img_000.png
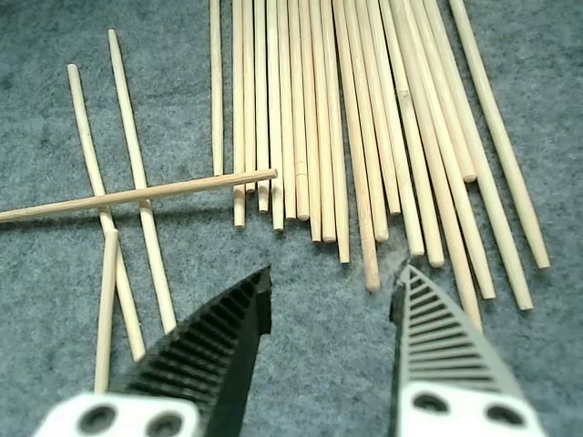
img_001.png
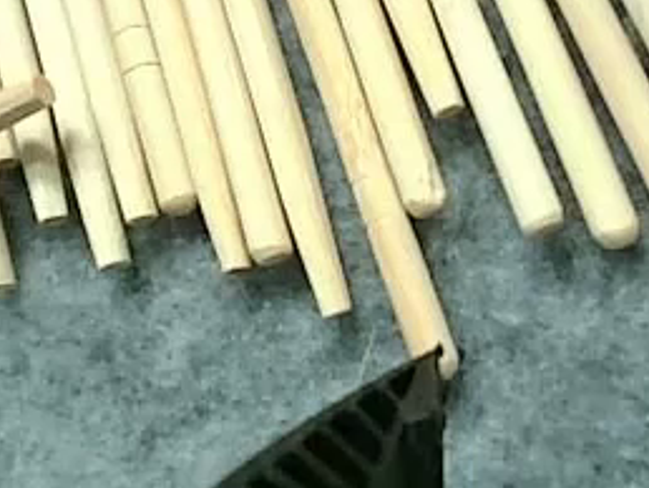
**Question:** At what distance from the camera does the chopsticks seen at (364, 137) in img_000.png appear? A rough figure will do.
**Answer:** 19 cm

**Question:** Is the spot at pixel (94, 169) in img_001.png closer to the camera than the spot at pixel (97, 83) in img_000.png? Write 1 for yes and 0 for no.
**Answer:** 1

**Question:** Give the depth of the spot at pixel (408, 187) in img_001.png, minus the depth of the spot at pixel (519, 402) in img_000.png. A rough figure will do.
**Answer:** 7 cm

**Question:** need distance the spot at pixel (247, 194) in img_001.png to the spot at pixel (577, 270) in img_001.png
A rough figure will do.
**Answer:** 4 cm

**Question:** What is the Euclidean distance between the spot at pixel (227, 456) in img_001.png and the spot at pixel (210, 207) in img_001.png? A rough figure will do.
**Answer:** 3 cm

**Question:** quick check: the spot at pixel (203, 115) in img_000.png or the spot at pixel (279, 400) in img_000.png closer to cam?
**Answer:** the spot at pixel (279, 400) in img_000.png

